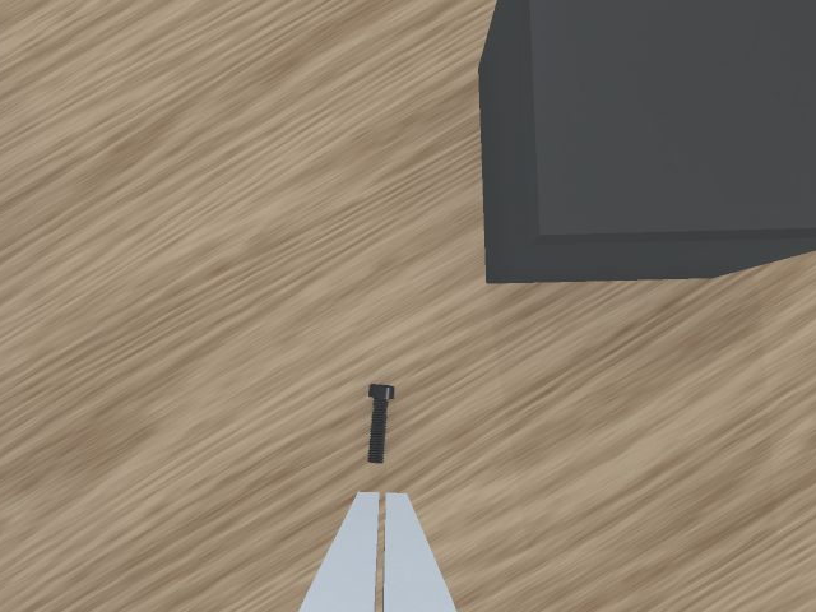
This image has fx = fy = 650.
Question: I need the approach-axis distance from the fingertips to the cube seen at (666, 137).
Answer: That'd be 1.7 centimeters.

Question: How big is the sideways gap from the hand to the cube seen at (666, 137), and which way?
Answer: About 4.6 centimeters to the right.

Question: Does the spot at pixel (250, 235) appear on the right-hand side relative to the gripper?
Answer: no

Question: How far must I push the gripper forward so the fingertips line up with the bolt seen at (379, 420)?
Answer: Something like 5.1 centimeters.

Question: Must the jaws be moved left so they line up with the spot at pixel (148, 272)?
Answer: yes

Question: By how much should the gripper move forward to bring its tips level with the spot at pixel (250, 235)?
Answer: Approx. 6.8 centimeters.

